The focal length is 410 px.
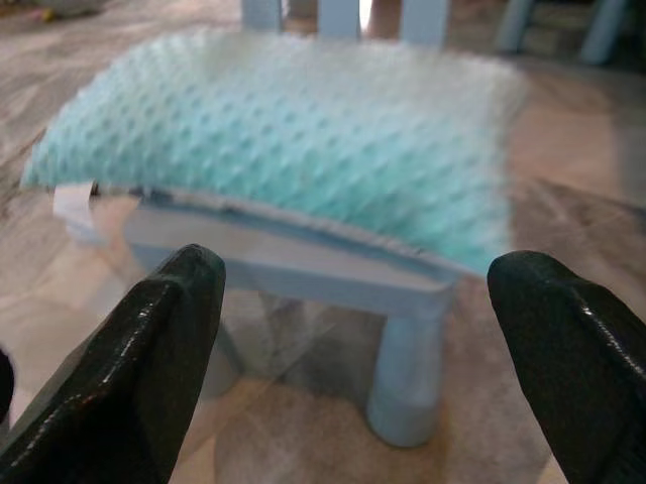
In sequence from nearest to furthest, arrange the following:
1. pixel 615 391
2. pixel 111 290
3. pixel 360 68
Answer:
pixel 615 391, pixel 360 68, pixel 111 290

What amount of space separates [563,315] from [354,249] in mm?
248

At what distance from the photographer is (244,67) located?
0.361 metres

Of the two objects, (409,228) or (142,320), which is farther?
(409,228)

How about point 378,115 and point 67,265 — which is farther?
point 67,265

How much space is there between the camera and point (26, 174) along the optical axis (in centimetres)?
39.2

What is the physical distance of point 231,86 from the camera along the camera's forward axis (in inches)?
13.61

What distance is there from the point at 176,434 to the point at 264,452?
0.514m

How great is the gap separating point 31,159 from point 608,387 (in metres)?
0.467

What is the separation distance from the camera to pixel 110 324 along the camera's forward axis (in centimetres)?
6.5

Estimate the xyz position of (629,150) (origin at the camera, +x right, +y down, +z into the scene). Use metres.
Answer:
(0.656, -0.190, 0.876)

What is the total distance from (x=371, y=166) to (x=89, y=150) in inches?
10.03

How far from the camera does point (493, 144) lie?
29.4 centimetres

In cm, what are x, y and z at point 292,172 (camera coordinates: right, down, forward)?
(-2.4, -5.0, 30.9)

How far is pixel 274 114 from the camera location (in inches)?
12.69

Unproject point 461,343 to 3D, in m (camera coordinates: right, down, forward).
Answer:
(0.206, 0.155, 0.609)

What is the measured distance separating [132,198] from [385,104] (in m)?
0.240

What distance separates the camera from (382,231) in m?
0.304

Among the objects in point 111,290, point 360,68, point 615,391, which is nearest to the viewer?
point 615,391

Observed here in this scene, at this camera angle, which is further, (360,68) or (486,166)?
(360,68)

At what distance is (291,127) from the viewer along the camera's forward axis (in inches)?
12.39

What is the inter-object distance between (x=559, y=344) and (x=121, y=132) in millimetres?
374

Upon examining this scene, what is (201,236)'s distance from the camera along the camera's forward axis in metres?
0.341
